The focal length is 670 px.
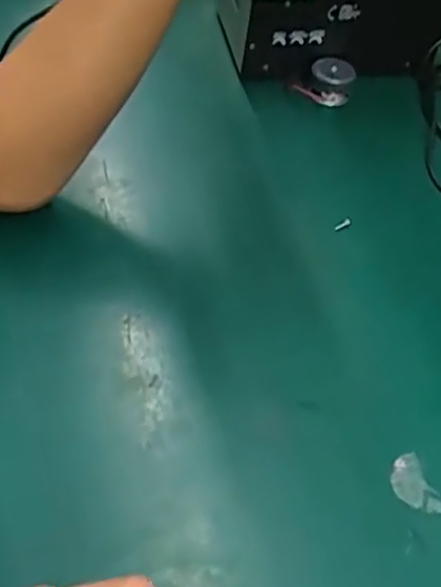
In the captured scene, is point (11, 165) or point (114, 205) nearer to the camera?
point (11, 165)

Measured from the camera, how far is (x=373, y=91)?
1.900 feet

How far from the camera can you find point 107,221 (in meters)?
0.490

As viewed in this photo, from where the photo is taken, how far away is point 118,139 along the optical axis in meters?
0.477

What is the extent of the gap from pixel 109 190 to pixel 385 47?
0.931ft

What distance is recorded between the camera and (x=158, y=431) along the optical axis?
384mm

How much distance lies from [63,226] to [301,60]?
0.845 ft

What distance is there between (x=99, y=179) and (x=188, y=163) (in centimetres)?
9.4

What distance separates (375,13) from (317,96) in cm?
8.2

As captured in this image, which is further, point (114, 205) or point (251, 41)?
point (251, 41)

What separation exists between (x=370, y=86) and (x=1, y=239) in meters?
0.338

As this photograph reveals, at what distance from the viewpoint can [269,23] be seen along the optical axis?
1.795ft

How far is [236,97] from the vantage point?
58.0 cm

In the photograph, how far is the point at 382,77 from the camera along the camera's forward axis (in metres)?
0.597

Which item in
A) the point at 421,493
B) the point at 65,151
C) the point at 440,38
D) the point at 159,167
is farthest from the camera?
the point at 440,38

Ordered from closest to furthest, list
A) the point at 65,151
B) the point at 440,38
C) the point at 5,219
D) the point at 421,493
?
1. the point at 421,493
2. the point at 65,151
3. the point at 5,219
4. the point at 440,38

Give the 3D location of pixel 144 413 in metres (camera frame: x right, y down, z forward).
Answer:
(-0.043, 0.068, 0.388)

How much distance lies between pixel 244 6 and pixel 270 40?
35 millimetres

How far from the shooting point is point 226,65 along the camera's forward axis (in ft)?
1.865

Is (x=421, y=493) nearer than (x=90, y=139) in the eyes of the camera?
Yes

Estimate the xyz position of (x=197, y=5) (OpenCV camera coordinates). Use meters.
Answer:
(-0.018, -0.236, 0.538)

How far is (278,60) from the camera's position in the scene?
22.55 inches

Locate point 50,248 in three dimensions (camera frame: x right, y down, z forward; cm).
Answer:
(-12.5, -3.4, 49.5)
